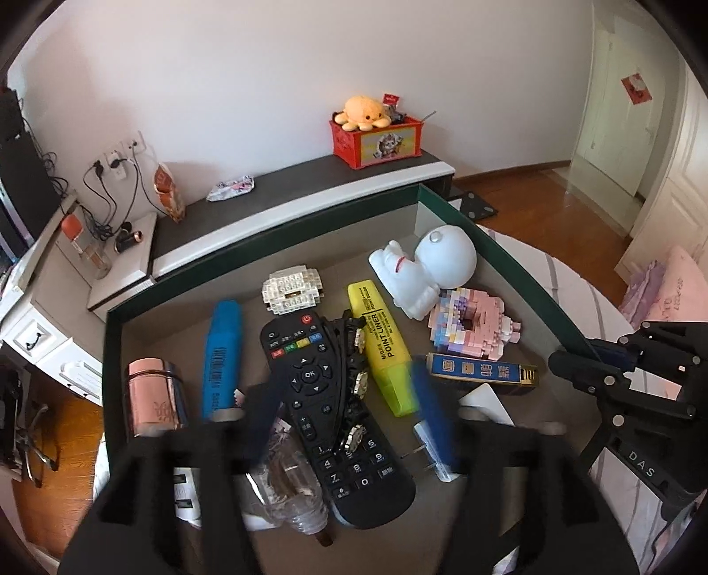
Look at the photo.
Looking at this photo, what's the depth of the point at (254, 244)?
about 18.3 cm

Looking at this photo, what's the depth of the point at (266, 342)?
about 17.8 cm

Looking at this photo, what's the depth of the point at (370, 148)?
about 92.5 cm

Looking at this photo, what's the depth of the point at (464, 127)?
about 126.5 cm

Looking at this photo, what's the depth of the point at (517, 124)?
about 138.4 cm

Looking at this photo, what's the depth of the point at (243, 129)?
about 84.5 cm

